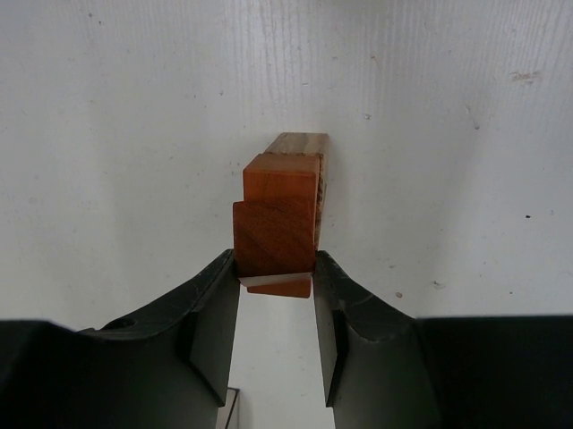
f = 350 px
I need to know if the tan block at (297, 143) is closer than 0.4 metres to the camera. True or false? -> true
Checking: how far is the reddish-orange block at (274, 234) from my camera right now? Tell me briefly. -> Depth: 0.139 metres.
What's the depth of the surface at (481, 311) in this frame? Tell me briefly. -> Maybe 0.251 metres.
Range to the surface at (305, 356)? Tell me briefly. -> It's roughly 0.289 metres from the lens.
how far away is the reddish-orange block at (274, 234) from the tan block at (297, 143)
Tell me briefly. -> It's about 0.068 metres.
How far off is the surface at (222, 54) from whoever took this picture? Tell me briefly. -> That's 0.206 metres.
